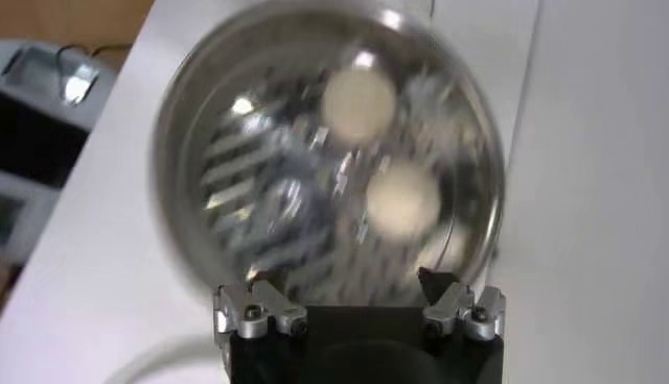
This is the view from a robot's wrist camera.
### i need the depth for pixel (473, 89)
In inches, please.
Approximately 12.6 in.

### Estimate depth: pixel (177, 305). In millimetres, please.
It's 432 mm away.

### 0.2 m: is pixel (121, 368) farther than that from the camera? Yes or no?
yes

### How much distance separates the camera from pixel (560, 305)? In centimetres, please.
Its depth is about 54.6 cm.

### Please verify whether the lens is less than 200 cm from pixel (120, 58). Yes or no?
yes

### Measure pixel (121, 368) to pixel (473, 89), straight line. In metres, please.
Looks like 0.505 m.

